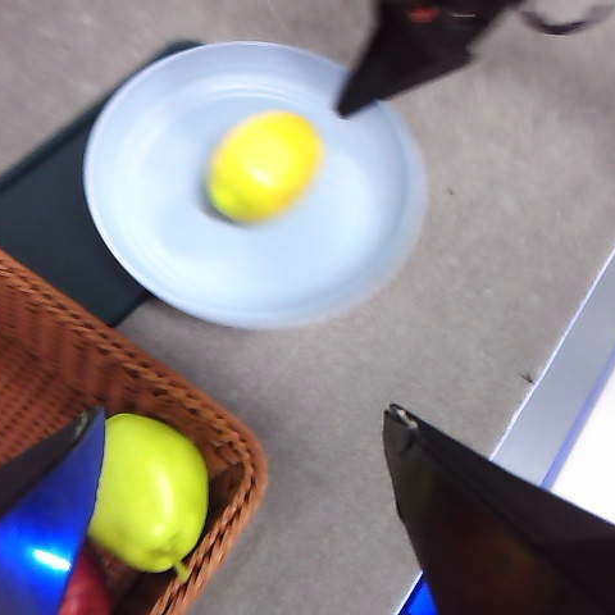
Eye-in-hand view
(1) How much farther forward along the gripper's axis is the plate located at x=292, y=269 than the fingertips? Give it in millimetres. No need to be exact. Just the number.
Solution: 299
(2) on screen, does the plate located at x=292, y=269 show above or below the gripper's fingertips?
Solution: above
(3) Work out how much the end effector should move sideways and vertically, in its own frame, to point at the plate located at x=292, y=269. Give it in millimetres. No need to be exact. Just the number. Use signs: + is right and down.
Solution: 34, 52
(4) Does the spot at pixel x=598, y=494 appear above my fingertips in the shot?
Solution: no
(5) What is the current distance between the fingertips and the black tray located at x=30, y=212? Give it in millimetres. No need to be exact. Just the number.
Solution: 385
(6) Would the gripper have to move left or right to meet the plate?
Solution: right
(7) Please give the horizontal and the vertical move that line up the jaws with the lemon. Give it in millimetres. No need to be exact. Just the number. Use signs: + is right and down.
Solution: 13, -29
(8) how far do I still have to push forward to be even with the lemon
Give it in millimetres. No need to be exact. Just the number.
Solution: 278
